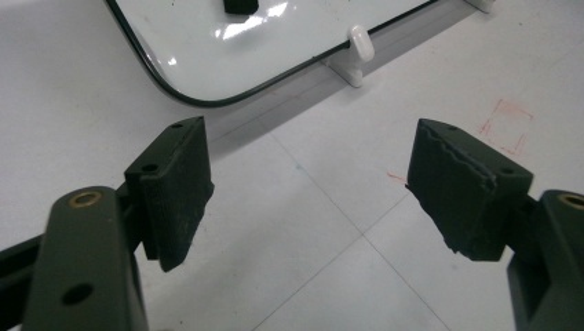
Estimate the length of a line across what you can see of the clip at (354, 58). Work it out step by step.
Actual span ≈ 3.3 cm
Endpoints: (340, 76), (370, 38)
Span in the image = √((370 - 340)² + (76 - 38)²) = 48 px
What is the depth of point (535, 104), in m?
0.21
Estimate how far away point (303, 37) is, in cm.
16.8
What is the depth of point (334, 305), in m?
0.13
